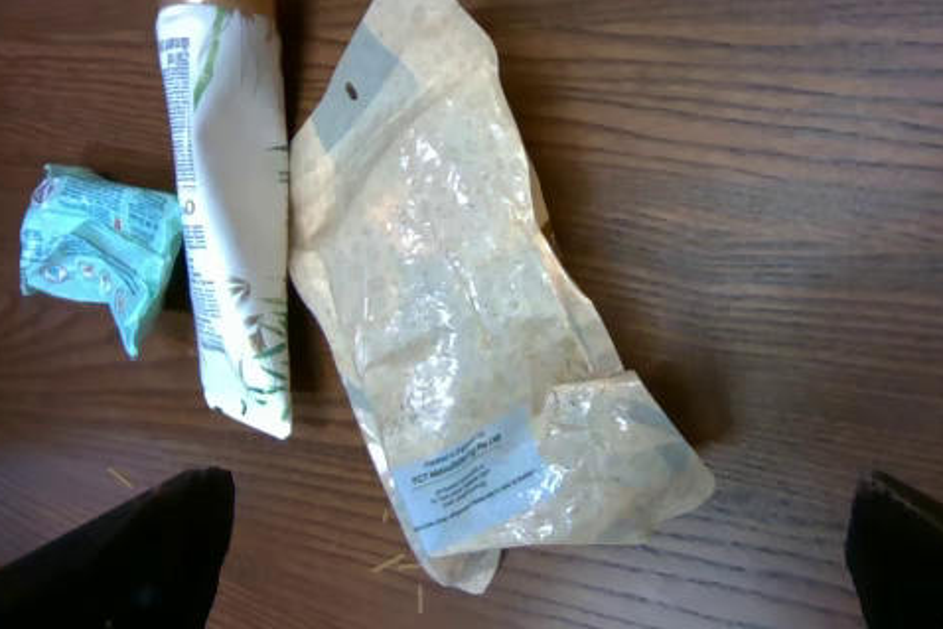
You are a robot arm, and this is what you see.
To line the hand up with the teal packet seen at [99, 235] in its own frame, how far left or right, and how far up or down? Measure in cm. left 22.7 cm; down 4.9 cm
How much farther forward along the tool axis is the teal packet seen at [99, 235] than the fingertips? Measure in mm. 233 mm
